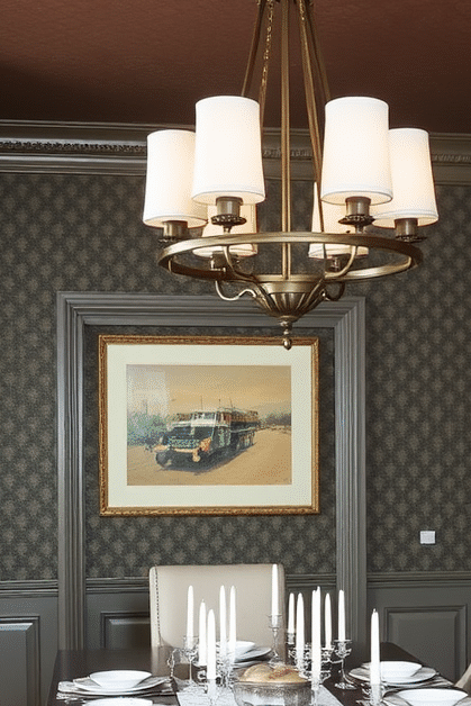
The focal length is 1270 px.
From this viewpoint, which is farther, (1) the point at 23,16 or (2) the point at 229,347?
(2) the point at 229,347

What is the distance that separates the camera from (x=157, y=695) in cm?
336

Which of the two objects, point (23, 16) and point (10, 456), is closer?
point (23, 16)

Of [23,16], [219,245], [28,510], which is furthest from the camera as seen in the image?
[28,510]

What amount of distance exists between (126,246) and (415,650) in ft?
7.59

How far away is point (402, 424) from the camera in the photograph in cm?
601

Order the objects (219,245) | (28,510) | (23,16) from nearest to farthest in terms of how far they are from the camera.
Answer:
(219,245) < (23,16) < (28,510)

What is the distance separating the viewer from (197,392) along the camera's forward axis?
591 cm

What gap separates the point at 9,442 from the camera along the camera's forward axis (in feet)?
19.2

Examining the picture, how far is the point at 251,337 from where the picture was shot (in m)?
5.94

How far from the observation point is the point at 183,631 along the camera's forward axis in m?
4.62

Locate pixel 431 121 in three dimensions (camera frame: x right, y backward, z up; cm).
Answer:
(88, -581, 102)

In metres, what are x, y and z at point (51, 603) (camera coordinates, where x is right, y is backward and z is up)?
(-0.84, -5.78, -1.14)

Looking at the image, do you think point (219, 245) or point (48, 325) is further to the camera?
point (48, 325)

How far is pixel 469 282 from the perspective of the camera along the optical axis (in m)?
6.09

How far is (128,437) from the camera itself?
5.85 meters

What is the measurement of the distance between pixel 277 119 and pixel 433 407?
150cm

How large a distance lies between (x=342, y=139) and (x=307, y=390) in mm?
3297

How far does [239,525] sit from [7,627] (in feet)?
3.80

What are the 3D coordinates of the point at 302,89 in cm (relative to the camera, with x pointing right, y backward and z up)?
(29, -553, 110)

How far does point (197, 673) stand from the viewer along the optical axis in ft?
11.9

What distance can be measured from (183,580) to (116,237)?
1.89 metres

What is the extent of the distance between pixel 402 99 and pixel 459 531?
79.1 inches
